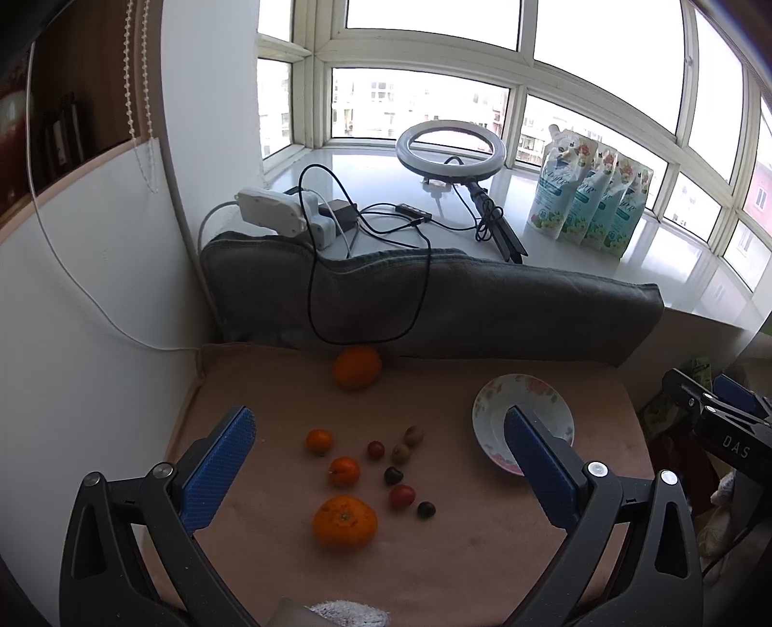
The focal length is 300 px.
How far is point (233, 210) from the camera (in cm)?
45.3
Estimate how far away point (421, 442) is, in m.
0.396
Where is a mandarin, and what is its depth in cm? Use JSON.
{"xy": [344, 522], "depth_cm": 26.8}
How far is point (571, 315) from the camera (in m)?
0.403
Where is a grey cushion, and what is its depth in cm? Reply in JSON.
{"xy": [483, 309], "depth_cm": 39.2}
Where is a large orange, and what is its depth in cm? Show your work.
Pixel: (357, 368)
Endpoints: (332, 368), (382, 368)
Size in the image = 382 − 332 = 50 px
Physical size ≈ 7.5 cm
Distance from the camera = focal length × physical size / size in the image = 300 × 7.5 / 50 = 45.0 cm
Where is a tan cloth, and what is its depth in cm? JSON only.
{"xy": [463, 555], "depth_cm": 27.6}
